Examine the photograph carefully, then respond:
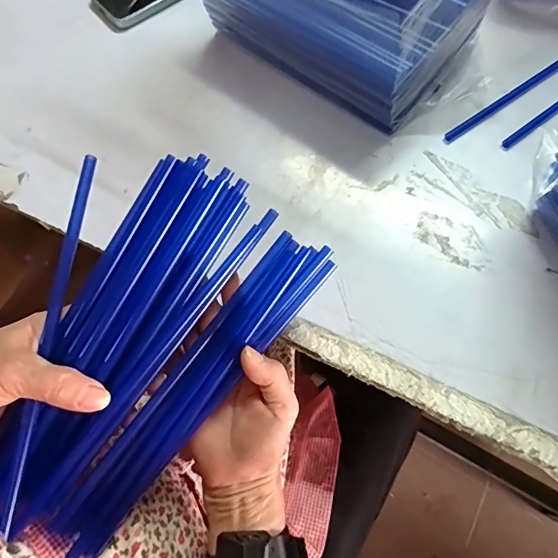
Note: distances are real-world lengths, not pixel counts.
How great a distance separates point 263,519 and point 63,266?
0.220 meters

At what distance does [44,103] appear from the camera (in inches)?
18.21

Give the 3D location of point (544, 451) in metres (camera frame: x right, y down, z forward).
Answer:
(0.196, 0.127, 0.317)

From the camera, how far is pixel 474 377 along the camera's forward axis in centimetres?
33.9

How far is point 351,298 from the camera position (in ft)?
1.209

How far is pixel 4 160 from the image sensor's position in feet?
1.450

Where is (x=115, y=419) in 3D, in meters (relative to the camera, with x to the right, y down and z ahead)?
(-0.107, 0.091, 0.287)

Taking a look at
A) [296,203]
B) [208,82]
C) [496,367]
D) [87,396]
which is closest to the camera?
[87,396]

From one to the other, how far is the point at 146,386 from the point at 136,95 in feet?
1.062

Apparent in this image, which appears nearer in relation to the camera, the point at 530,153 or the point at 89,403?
the point at 89,403

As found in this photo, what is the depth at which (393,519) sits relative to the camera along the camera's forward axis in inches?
38.91

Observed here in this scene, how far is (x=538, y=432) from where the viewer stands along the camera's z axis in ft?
1.058

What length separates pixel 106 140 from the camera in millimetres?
449

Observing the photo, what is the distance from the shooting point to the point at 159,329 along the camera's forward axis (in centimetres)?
29.3

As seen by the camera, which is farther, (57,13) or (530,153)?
(57,13)

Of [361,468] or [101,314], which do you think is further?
[361,468]

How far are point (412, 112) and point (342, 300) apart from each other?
0.214 m

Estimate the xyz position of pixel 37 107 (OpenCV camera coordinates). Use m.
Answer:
(-0.262, -0.186, 0.461)

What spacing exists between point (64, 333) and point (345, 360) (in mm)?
207

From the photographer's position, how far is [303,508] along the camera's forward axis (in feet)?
1.390

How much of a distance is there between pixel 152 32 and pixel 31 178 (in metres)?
0.224

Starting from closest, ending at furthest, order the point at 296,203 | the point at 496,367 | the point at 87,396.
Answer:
the point at 87,396
the point at 496,367
the point at 296,203

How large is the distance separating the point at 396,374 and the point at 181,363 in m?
0.168
